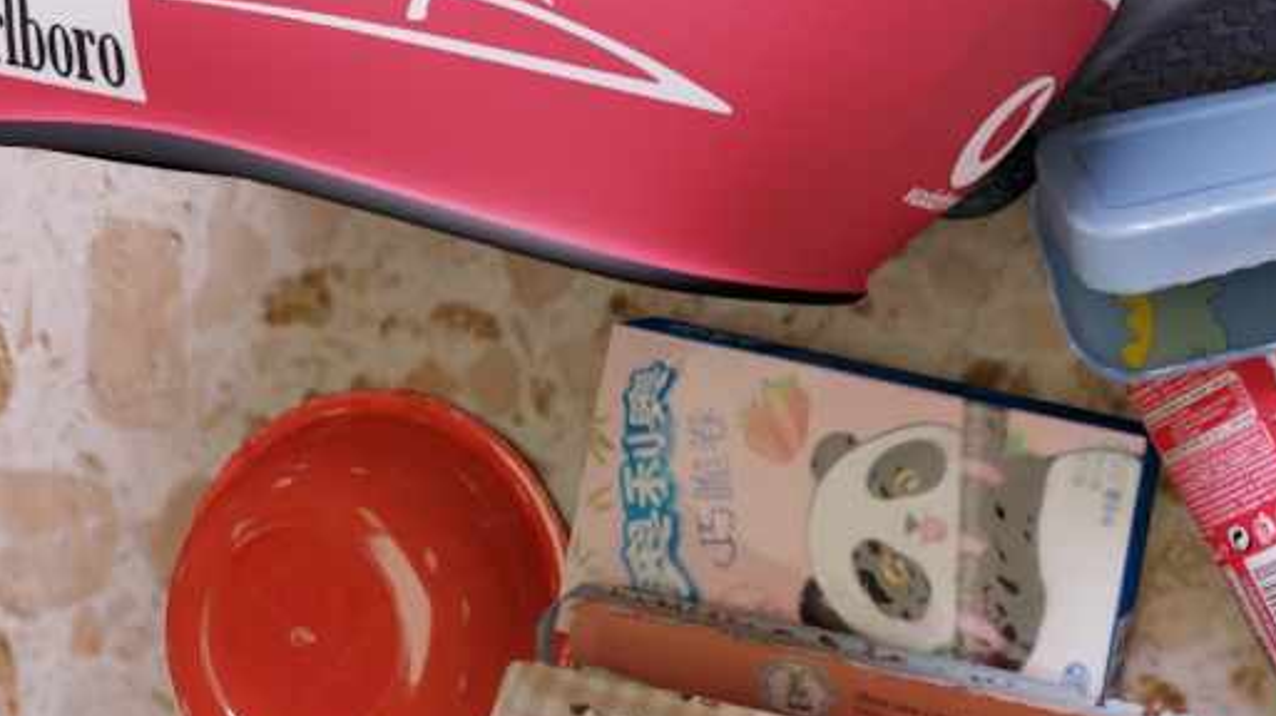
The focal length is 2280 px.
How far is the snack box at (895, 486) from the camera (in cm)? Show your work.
Edge pixels: (588, 448), (1139, 570)
True size ≈ 15.3 cm
Size in the image = √((1139 - 588)² + (570 - 448)²) = 564 px
Distance = focal length × true size / size in the image = 2280 × 15.3 / 564 = 61.9 cm
